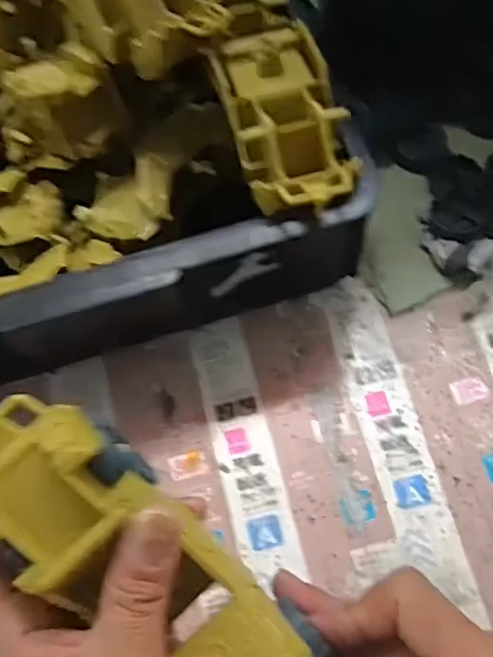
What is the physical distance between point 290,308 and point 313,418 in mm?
84

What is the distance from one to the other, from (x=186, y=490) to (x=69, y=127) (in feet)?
0.759

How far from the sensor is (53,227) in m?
0.433

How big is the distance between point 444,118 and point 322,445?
265mm

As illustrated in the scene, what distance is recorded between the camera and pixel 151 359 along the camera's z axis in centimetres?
45.0

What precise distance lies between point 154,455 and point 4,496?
0.623ft

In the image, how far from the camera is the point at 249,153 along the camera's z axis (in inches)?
15.20

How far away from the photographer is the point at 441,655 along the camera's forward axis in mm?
220

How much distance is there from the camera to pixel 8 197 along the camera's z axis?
0.447 meters

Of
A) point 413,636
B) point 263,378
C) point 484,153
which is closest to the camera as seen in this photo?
point 413,636

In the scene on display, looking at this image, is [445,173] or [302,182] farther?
[445,173]

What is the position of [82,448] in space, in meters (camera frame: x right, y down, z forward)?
(-0.056, 0.042, 0.224)

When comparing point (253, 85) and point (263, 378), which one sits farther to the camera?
point (263, 378)

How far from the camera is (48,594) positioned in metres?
0.217

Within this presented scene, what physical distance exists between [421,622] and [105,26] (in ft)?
1.142

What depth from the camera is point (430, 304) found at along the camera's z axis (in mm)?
442

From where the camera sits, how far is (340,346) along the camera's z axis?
1.446ft

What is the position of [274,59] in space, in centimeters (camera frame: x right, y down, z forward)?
(1.7, -14.2, 38.0)

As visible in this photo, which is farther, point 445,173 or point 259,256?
point 445,173

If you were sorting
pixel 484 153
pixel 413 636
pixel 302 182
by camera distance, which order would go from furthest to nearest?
1. pixel 484 153
2. pixel 302 182
3. pixel 413 636

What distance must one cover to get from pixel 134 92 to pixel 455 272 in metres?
0.233

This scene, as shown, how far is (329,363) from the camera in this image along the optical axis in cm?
43.6

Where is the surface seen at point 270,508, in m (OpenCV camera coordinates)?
(0.015, 0.113, 0.393)
